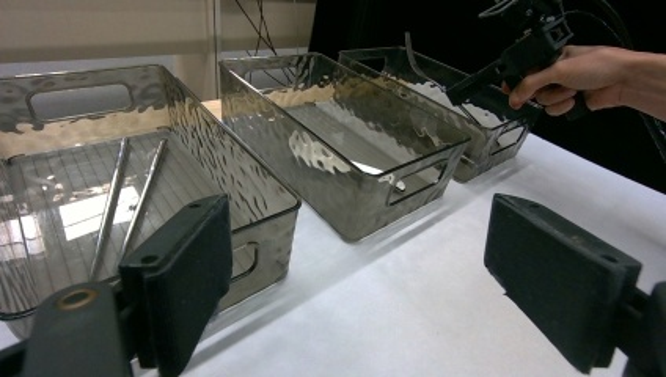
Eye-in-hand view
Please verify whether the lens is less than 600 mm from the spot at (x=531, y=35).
yes

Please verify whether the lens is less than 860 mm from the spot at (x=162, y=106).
yes

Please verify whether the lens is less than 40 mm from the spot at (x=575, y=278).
no

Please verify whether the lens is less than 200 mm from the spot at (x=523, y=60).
no

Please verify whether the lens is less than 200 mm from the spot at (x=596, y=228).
no

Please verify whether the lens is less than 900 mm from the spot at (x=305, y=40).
no

